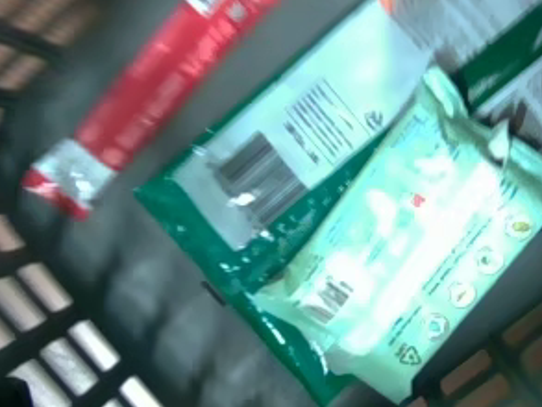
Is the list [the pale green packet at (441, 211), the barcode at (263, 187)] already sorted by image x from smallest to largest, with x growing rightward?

No.

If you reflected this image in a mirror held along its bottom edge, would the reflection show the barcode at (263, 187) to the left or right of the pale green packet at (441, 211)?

Left.

